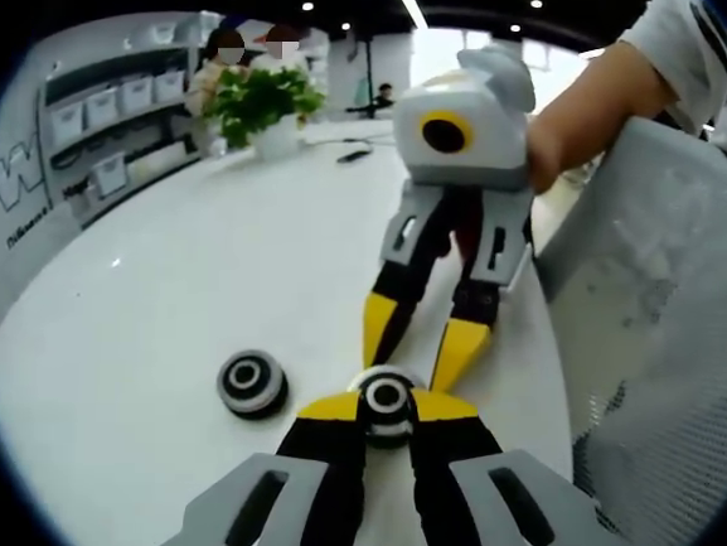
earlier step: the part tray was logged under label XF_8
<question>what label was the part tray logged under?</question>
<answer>XF_8</answer>
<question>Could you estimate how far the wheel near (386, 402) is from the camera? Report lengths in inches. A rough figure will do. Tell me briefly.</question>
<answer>5 inches.</answer>
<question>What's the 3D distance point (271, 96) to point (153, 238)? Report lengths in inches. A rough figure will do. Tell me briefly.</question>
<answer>Straight line: 19 inches.</answer>
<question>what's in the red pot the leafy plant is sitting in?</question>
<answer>the pot is white, not red</answer>
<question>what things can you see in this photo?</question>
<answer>a white table with two round black and silver parts, two grippers with yellow tips, a potted plant, a mesh bin, shelves with containers and a few people.</answer>
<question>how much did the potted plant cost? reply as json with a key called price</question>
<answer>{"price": "can't tell from the photo"}</answer>
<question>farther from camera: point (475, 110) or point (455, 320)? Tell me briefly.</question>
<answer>Looks like point (455, 320).</answer>
